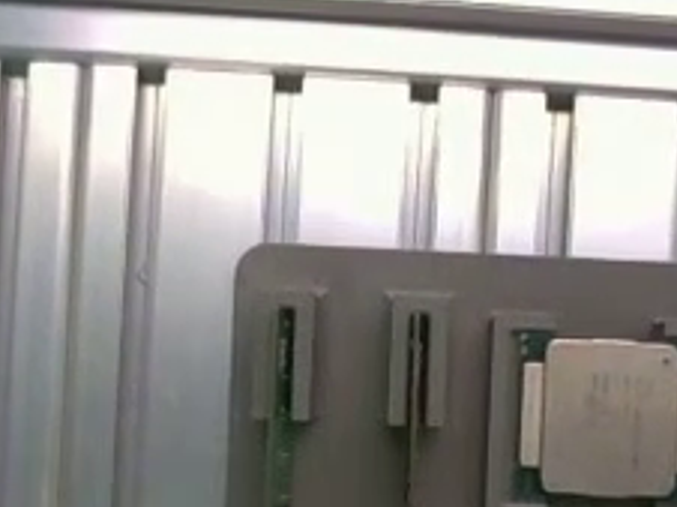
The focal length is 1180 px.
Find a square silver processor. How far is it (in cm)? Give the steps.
Position in the image: (612, 394)
Edge pixels: (612, 340), (612, 496)
Apparent span = 496 - 340 = 156 px
True span: about 4.3 cm
Distance = focal length * true span / apparent span = 1180 * 4.3 / 156 = 32.5 cm
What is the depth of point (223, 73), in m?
0.344
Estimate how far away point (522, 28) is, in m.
0.349
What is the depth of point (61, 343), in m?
0.343
